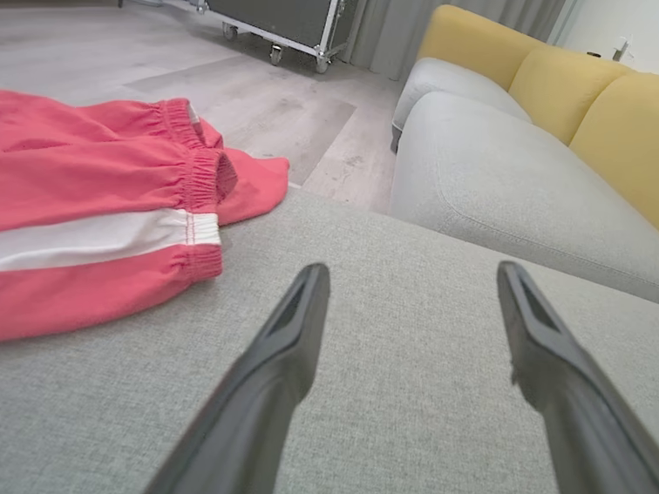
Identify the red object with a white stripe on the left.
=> It is a piece of clothing with elastic gathered edges.
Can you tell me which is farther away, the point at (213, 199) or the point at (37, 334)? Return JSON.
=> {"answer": "point at (213, 199)"}
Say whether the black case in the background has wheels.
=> Yes, it has wheels.
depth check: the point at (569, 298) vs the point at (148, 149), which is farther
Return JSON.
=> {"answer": "point at (569, 298)"}
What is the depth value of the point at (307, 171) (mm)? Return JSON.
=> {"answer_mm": 1453}
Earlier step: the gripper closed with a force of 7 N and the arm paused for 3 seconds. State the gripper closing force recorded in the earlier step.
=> The gripper closing force was 7 N.
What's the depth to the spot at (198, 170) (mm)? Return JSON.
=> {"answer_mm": 276}
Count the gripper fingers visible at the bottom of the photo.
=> Two fingers
